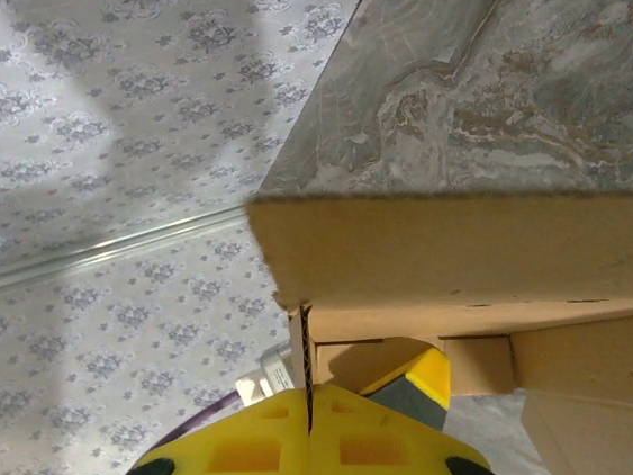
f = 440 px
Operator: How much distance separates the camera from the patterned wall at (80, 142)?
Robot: The distance from the camera to the patterned wall at (80, 142) comes out to 0.477 m.
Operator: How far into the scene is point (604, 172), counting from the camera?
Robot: In this image, the depth of point (604, 172) is roughly 0.317 m.
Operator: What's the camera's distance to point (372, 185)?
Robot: The z-distance from the camera to point (372, 185) is 0.547 m.
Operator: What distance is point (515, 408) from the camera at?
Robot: Looking through the camera, point (515, 408) is about 0.455 m away.
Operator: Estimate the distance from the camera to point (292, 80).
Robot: In this image, the depth of point (292, 80) is roughly 0.553 m.
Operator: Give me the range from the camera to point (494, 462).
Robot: From the lens, point (494, 462) is about 0.506 m away.
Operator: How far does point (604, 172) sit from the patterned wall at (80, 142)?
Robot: The distance from the patterned wall at (80, 142) to point (604, 172) is 0.497 m.
